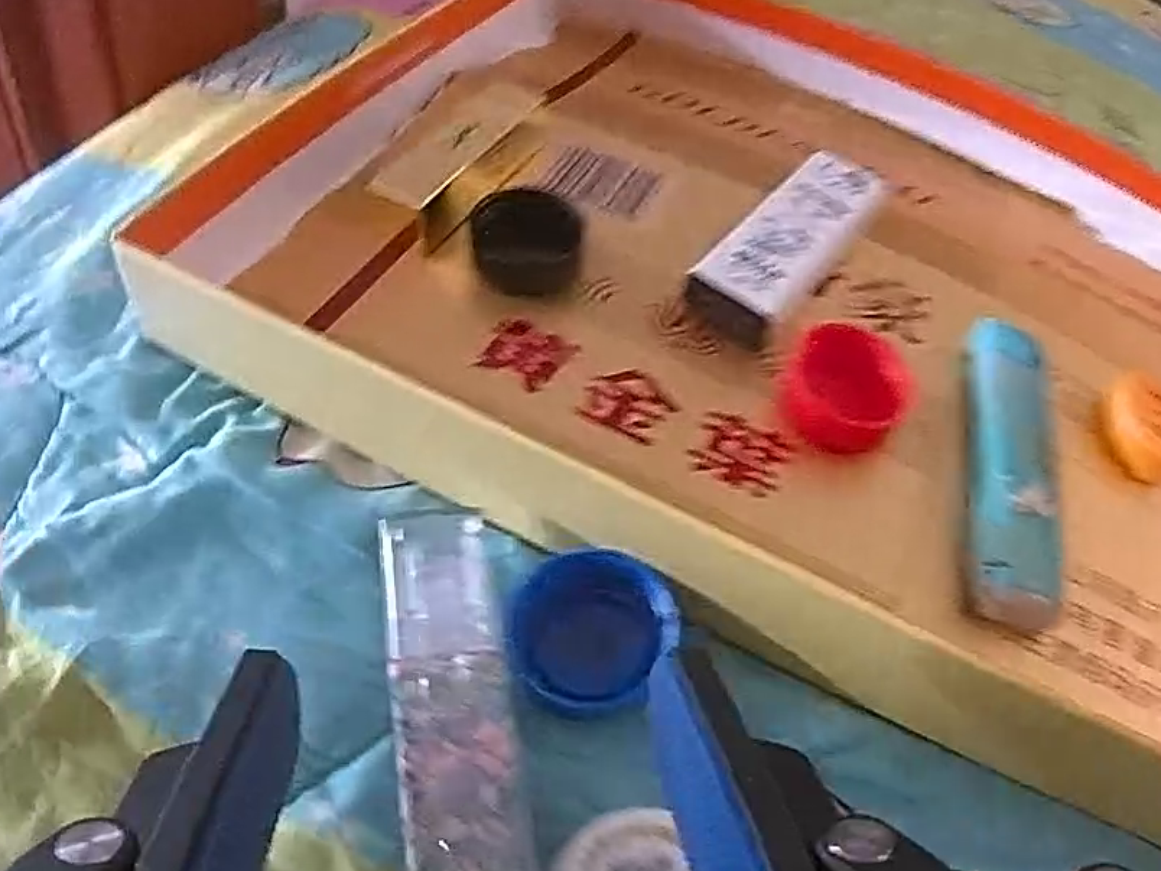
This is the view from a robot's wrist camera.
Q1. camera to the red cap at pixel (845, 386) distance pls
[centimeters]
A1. Roughly 20.0 cm from the viewpoint.

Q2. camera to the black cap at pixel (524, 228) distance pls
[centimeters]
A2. Roughly 22.1 cm from the viewpoint.

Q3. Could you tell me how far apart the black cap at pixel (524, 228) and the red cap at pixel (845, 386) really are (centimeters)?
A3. roughly 8.9 cm

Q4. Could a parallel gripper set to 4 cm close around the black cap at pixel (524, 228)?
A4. yep

